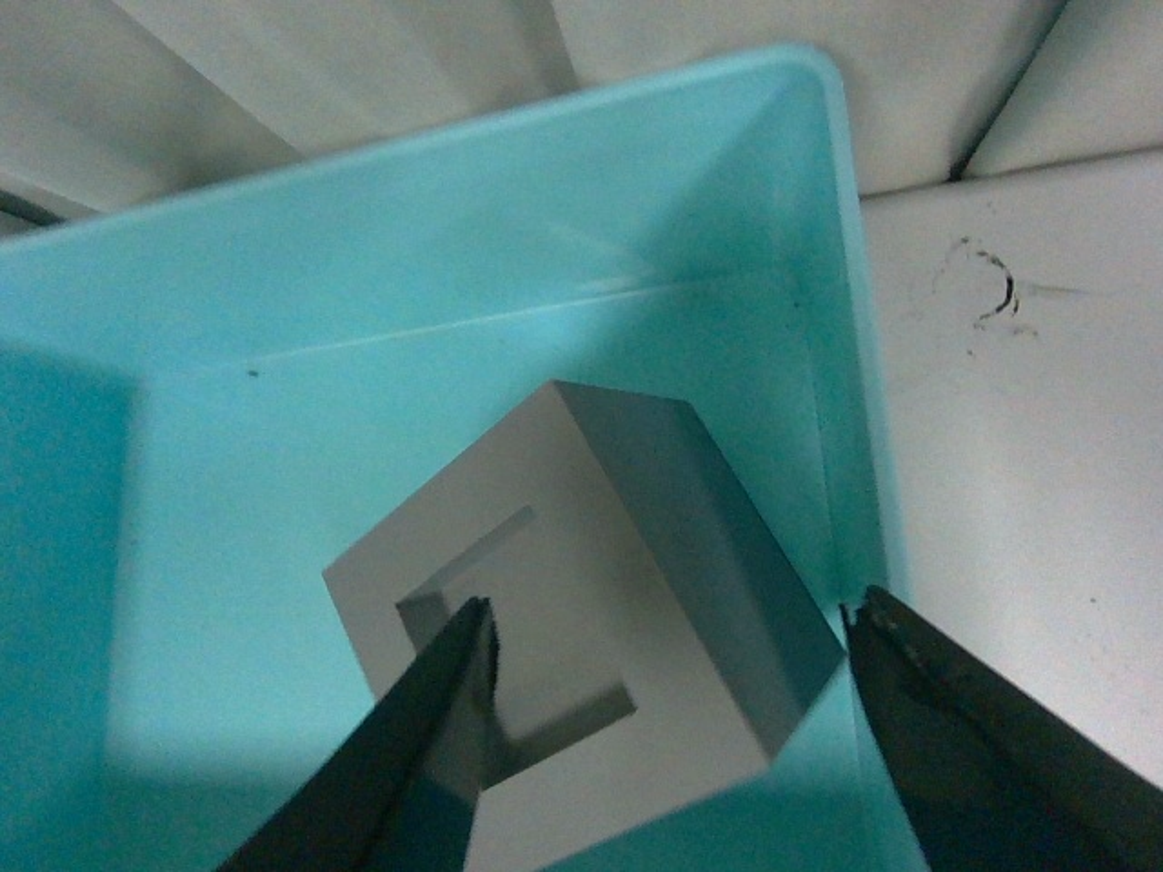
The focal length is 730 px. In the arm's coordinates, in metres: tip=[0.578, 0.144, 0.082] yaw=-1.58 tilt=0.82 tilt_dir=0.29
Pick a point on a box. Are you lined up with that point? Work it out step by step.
Box: pixel (244, 364)
Where the gripper would land if lowered vertically: (696, 615)
Gap right in the image ≈ -0.209 m
Gap up in the image ≈ 0.107 m
Image right, in the arm's axes = (cos(yaw), sin(yaw)) = (cos(-1.58), sin(-1.58)) = (-0.009, -1.000)
Image up, in the arm's axes = (-sin(yaw), cos(yaw)) = (1.000, -0.009)
Move = gap right · image right + gap up · image up = -0.209 · (-0.009, -1.000) + 0.107 · (1.000, -0.009) = (0.109, 0.208) m
Target = tip + move = (0.578, 0.144) + (0.109, 0.208) = (0.687, 0.352) m
Distance to move = √(0.109² + 0.208²) = 0.235 m
Lined up (within 0.02 m)? 0.235 ≥ 0.02, so no
